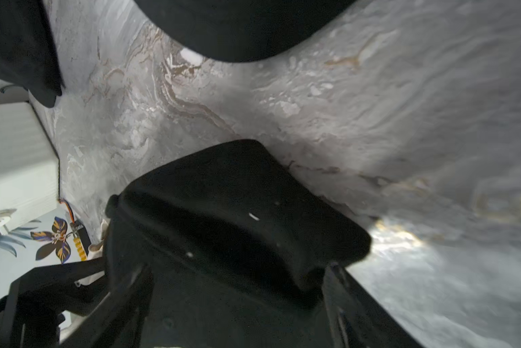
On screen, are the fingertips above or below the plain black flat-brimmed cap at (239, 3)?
The fingertips appear below the plain black flat-brimmed cap at (239, 3) in the picture.
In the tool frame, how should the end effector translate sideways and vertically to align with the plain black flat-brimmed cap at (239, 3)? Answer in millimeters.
Shift 1 mm to the left and 96 mm up.
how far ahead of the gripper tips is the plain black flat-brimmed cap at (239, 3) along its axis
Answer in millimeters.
Roughly 53 mm ahead of the tips.
